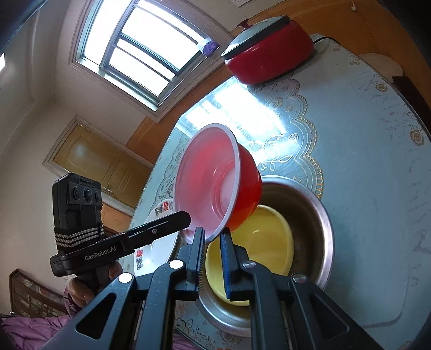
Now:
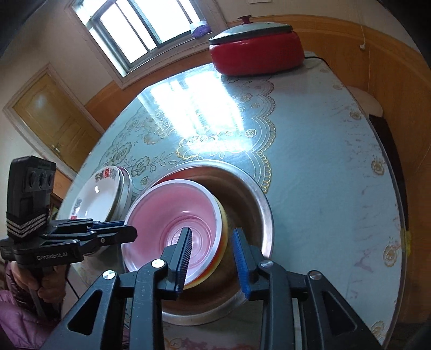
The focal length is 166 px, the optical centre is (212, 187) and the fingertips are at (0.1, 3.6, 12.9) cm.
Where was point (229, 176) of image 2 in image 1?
[283, 188]
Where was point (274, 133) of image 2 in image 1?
[314, 131]
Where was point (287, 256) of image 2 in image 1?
[349, 256]
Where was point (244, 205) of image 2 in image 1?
[305, 214]
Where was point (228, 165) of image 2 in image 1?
[279, 178]
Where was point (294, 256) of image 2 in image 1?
[355, 255]
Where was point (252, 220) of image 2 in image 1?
[311, 228]
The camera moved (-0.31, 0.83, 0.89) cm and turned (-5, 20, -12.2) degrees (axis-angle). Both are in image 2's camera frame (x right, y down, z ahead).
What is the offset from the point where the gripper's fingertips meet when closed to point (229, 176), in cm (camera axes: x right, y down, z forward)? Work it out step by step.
Match in image 1: (283, 188)
Lens distortion: small
With the camera's turn undone = (283, 188) rotated by (5, -20, 12.2) degrees = (221, 182)
Parallax in x = 221 − 229 = -8 px, too small to triangulate
Depth by eye ≈ 17.1 cm
Right of the camera = (x − centre x) × depth ÷ focal length = (229 − 212) × 17.1 ÷ 166 = 1.8 cm
Down from the camera = (y − centre y) × depth ÷ focal length = (176 − 187) × 17.1 ÷ 166 = -1.1 cm
From the fingertips = (right, down, depth) − fingertips = (1.8, -1.1, 17.1) − (0.1, 3.6, 12.9) = (1.7, -4.7, 4.2) cm
Between the fingers? no
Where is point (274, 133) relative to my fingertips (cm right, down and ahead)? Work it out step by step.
Match in image 1: (314, 131)
Lens distortion: too large to triangulate
Depth by eye ≈ 25.5 cm
Right of the camera ≈ 10.5 cm
Down from the camera ≈ -9.2 cm
From the fingertips = (right, down, depth) − fingertips = (10.5, -9.2, 25.5) − (0.1, 3.6, 12.9) = (10.4, -12.8, 12.6) cm
Between the fingers? no
